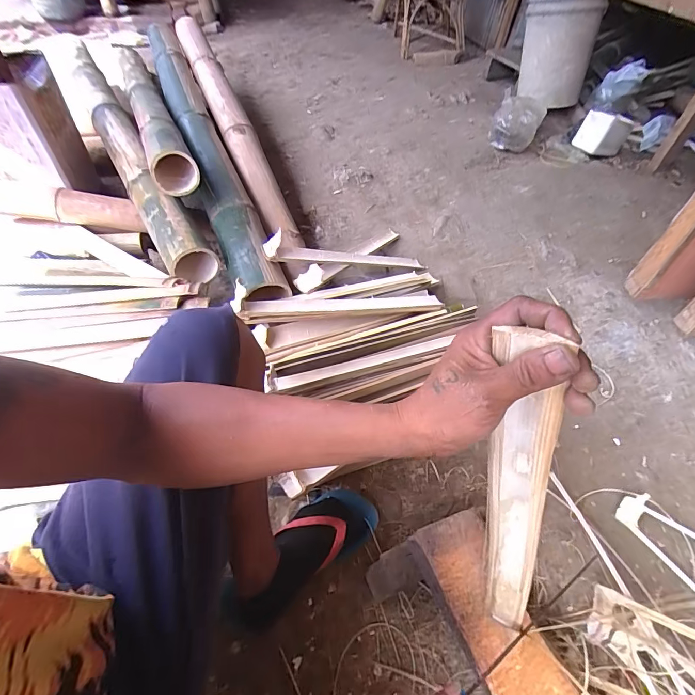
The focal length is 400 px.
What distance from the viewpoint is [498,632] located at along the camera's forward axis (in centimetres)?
52.8

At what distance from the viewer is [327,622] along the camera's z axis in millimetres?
611

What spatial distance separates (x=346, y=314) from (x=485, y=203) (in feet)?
2.539

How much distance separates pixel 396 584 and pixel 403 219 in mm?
972

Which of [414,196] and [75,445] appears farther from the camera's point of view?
[414,196]

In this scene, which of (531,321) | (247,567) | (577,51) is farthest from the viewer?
(577,51)

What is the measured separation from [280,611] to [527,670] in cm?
35.7

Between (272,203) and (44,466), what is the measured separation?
2.995 ft

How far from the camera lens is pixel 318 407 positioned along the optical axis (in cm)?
29.9

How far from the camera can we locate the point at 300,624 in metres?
0.612

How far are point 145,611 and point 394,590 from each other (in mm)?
380

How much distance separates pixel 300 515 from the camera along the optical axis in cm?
67.5

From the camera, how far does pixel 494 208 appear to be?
1.279 metres

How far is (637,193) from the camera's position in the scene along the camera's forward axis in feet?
4.695

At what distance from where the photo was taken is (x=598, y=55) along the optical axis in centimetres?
207.7

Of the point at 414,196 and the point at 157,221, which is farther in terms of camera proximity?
the point at 414,196

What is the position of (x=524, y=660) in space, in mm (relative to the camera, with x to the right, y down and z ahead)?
(233, 412, 521)

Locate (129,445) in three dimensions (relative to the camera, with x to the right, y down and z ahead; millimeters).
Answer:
(-164, 74, 298)

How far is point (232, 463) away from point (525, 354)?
0.723 ft

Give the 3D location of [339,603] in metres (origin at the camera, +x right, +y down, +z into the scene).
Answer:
(-0.013, 0.402, 0.622)

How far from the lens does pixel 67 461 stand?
0.914 feet

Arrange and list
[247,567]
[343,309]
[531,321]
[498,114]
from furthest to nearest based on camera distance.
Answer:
[498,114]
[343,309]
[247,567]
[531,321]

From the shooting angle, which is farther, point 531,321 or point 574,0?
point 574,0
